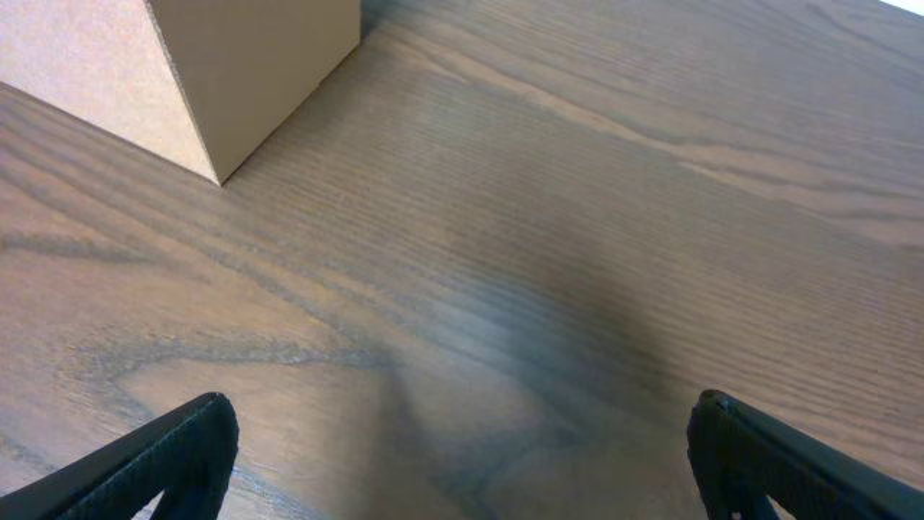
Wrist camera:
* **tool tip to the cardboard box at pixel (184, 72) along axis:** 113mm
* **the cardboard box at pixel (184, 72) lateral offset:** left: 102mm
* **the cardboard box at pixel (184, 72) vertical misalignment, end effector frame:** up: 62mm
